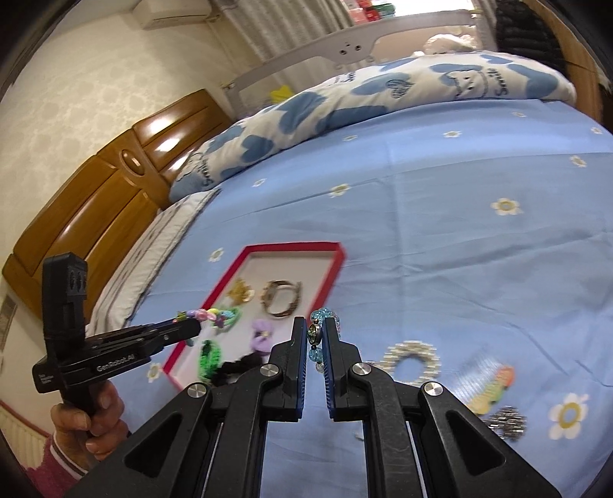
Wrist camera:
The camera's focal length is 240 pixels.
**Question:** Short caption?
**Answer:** Gripper over hair accessories on a bed

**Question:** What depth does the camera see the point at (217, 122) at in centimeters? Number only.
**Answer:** 139.0

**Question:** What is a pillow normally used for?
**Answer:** It supports the head while someone sleeps or rests.

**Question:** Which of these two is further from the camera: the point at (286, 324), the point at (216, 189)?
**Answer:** point at (216, 189)

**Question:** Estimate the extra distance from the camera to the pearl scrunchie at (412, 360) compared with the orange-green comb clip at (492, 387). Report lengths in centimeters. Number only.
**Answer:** 6.2

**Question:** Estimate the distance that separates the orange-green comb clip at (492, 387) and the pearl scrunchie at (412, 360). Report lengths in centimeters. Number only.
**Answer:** 8.9

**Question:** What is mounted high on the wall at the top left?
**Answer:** An air conditioner

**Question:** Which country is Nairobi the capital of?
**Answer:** Kenya

